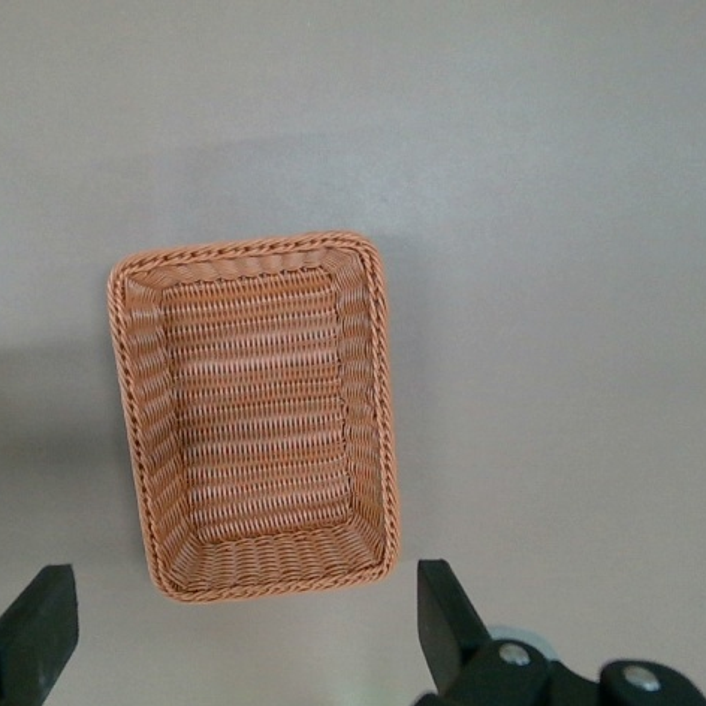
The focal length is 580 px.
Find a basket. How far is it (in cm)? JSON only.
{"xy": [250, 343], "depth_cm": 58.0}
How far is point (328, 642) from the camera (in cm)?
64.9
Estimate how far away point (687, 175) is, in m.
0.56
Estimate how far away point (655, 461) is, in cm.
61.4
